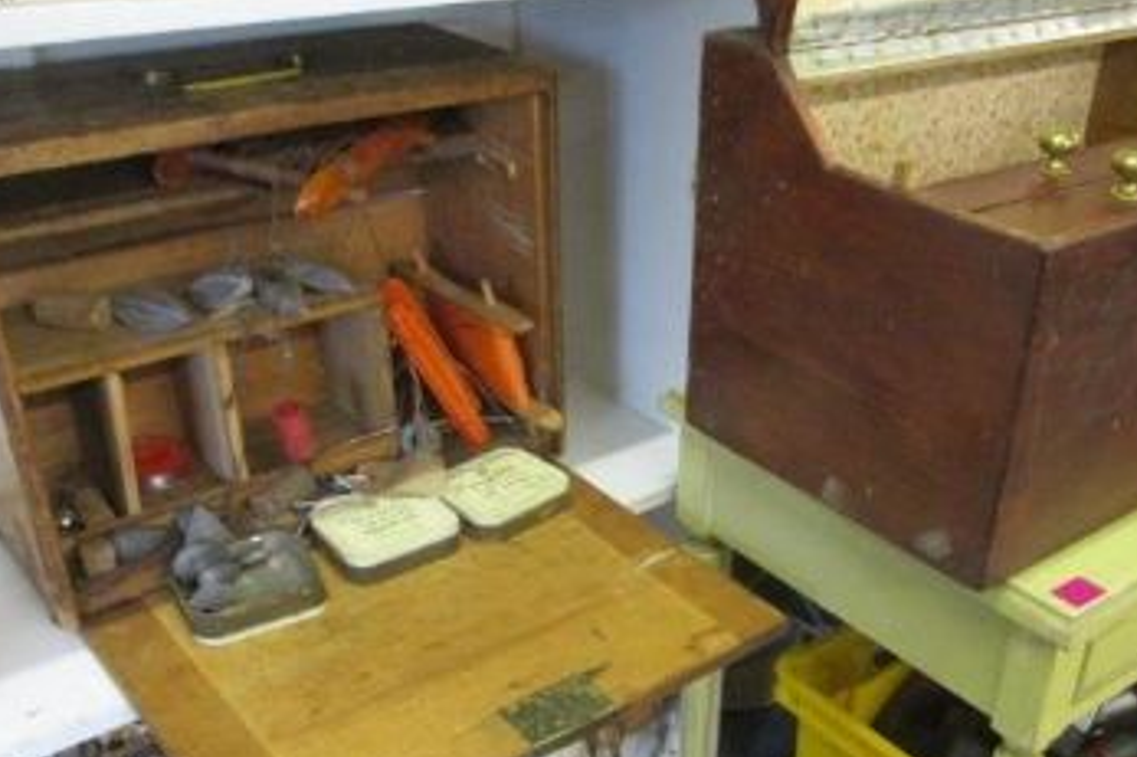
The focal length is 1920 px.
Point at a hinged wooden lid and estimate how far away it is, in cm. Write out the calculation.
Position in the image: (427, 679)
Edges: (172, 752), (748, 594)
Span in the image = √((748 - 172)² + (752 - 594)²) = 597 px
Physical span ≈ 37.9 cm
Distance from the camera = focal length · physical span / span in the image = 1920 · 37.9 / 597 = 121.9 cm
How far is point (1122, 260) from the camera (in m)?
1.138
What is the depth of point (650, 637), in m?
1.254
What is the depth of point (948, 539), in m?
1.210
